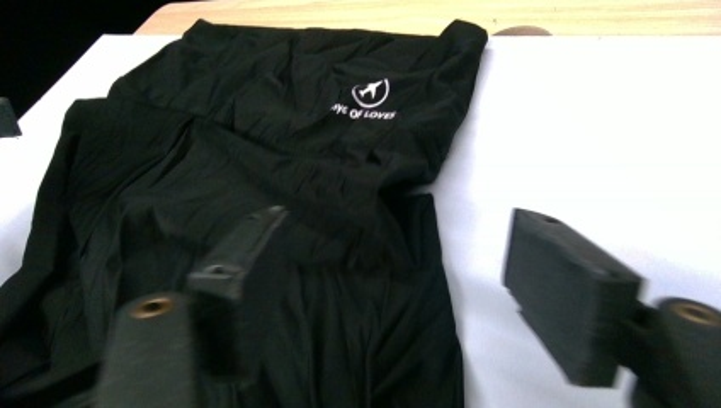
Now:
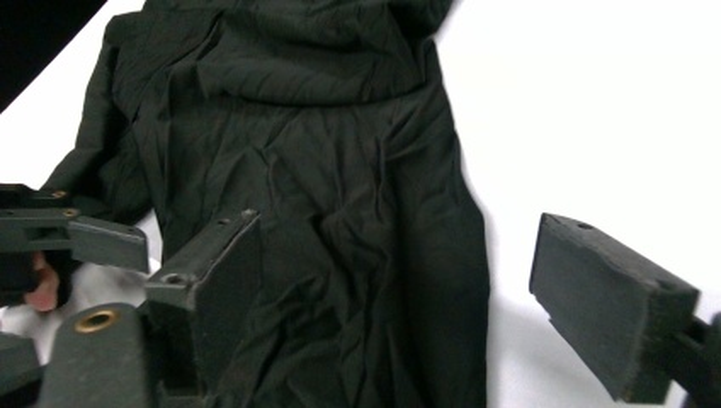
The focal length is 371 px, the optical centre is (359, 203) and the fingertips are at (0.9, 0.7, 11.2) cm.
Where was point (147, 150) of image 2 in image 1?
[91, 302]
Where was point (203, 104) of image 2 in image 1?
[162, 242]
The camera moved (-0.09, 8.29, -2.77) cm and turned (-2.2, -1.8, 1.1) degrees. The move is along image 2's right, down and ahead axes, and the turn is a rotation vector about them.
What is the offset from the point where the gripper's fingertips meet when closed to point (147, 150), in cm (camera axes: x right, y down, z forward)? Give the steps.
Same point in image 1: (91, 302)
Lens distortion: small
Corrected for the turn = (91, 302) rotated by (2.2, 1.8, -1.1) degrees = (113, 290)
Shift in y = 290 - 150 = 140 px
Pixels from centre = 290 - 203 = 87 px
Depth = (focal length * move down - pixels from centre * move ahead) / shift = (371 * 8.29 - 87 * (-2.77)) / 140 = (3075.59 - (-240.99)) / 140 = 3316.58 / 140 = 23.7 cm
Right of the camera ~ -13.7 cm
Down from the camera ~ -3.4 cm
Offset = (right, down, depth) - fingertips = (-13.7, -3.4, 23.7) - (0.9, 0.7, 11.2) = (-14.6, -4.1, 12.5) cm
Between the fingers? no
